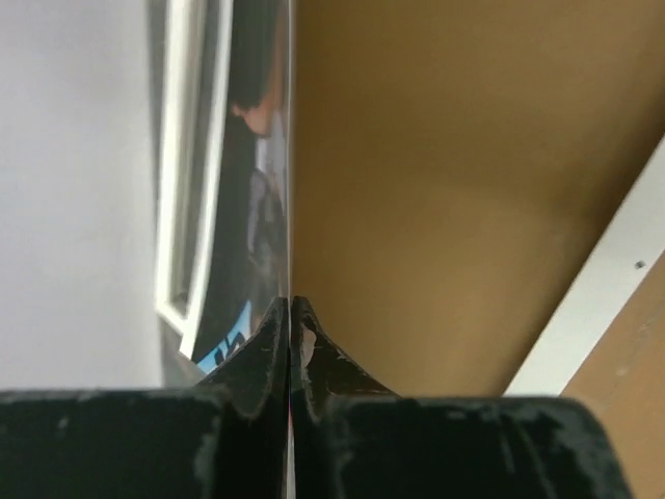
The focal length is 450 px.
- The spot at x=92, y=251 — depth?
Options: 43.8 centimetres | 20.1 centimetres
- 43.8 centimetres
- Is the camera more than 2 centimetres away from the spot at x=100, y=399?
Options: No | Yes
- Yes
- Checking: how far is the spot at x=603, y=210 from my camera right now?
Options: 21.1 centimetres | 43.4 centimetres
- 21.1 centimetres
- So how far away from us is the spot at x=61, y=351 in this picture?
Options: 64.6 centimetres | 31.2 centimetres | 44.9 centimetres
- 44.9 centimetres
